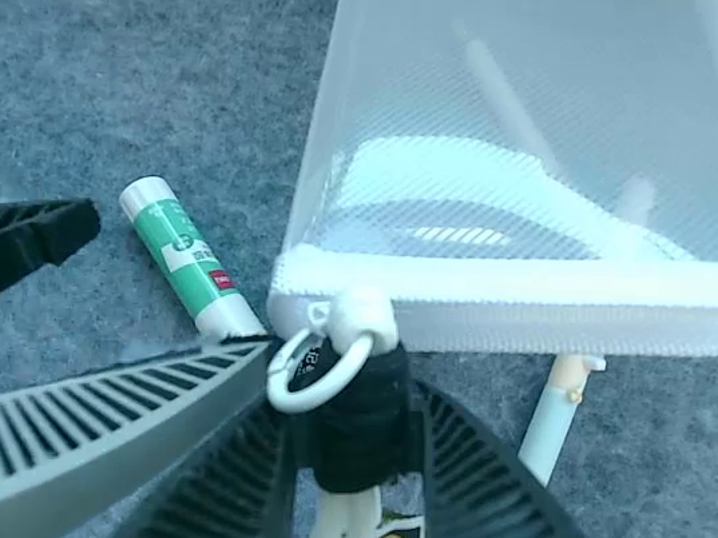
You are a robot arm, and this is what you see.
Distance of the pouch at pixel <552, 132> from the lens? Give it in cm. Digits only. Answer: 21.9
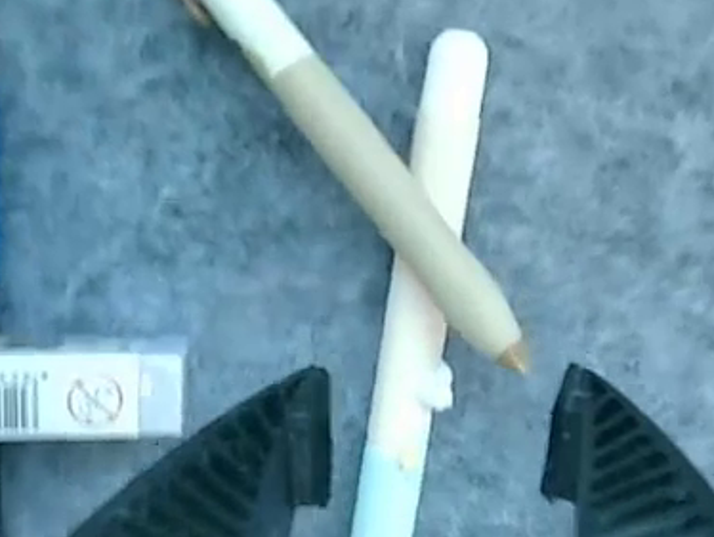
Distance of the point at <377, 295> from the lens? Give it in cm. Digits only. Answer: 17.3
